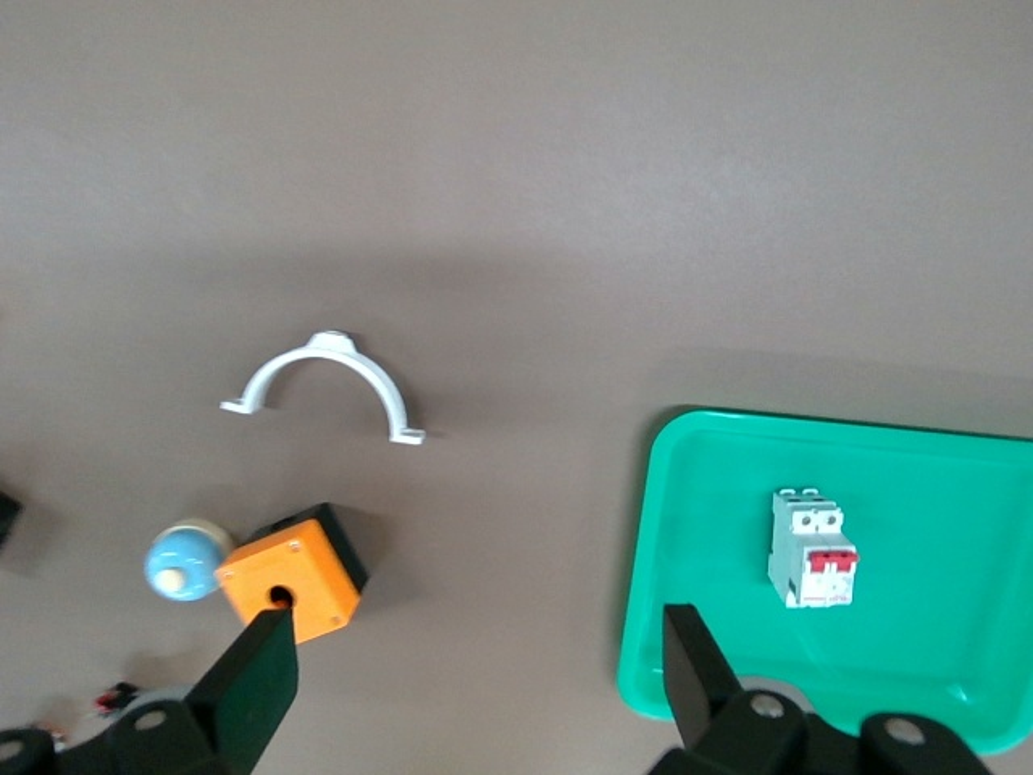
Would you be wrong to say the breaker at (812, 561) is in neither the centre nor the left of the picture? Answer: No
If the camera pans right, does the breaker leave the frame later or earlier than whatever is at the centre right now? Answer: Later
